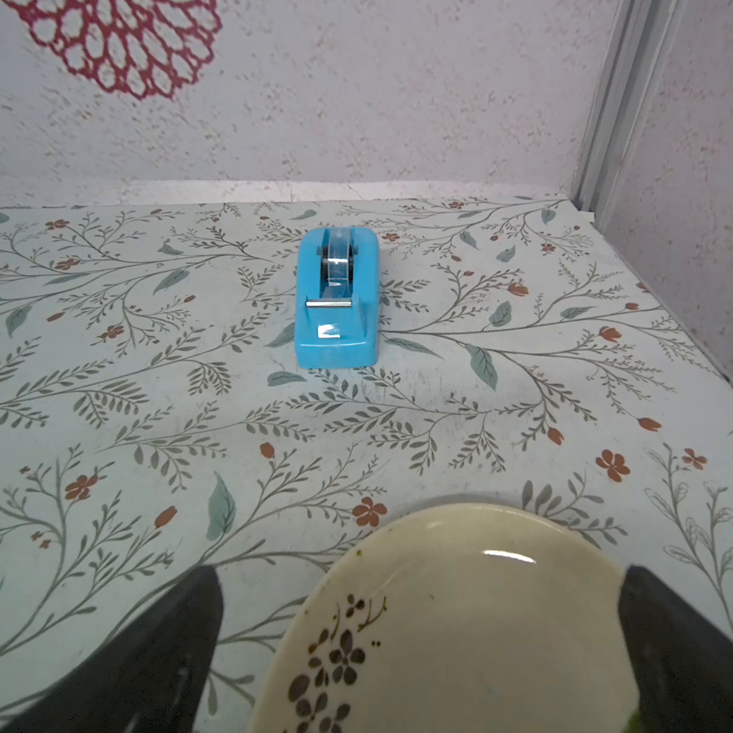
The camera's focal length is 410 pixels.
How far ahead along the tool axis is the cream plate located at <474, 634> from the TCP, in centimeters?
3.6
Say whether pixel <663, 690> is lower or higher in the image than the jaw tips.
Lower.
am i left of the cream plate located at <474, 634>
Yes.
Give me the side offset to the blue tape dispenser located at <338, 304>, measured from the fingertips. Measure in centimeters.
5.0 to the left
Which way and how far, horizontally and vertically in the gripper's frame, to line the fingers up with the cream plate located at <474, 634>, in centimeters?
2.0 to the right, then 7.2 down
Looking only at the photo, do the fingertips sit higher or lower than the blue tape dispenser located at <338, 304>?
Lower.
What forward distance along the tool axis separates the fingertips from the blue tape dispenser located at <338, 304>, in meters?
0.162
